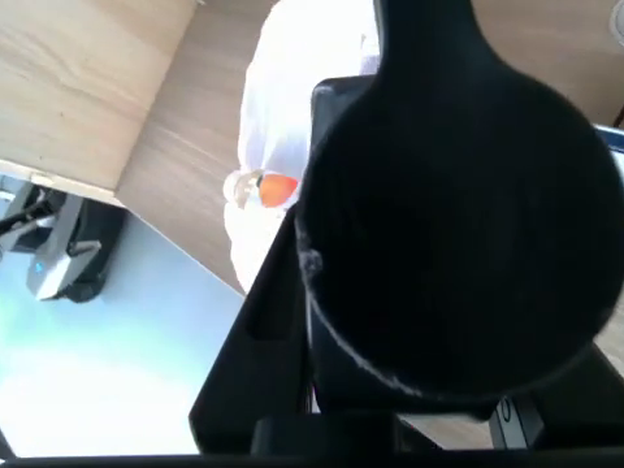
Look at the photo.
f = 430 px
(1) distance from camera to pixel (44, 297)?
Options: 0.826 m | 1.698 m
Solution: 1.698 m
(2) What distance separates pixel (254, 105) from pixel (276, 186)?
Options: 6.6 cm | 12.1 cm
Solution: 12.1 cm
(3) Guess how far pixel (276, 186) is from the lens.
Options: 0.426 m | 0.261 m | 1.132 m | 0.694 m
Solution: 0.426 m
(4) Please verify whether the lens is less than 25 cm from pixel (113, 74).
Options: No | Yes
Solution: No
